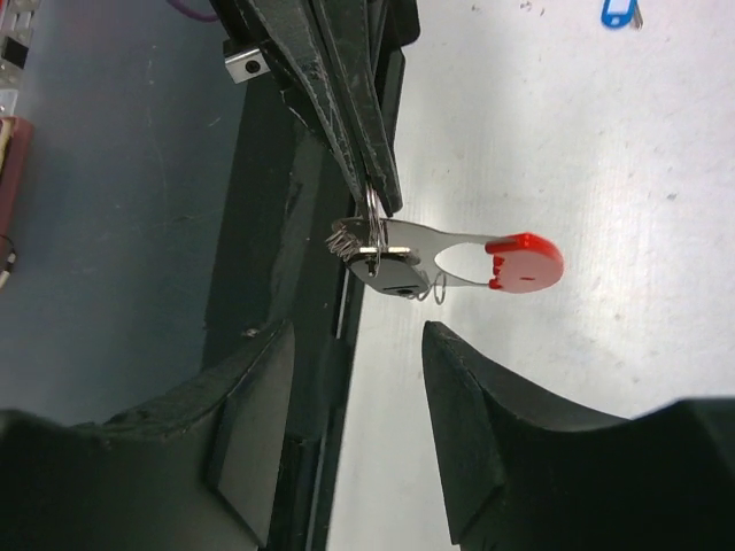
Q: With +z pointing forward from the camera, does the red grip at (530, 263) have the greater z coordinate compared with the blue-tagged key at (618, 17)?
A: no
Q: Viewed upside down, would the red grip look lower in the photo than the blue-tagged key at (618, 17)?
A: no
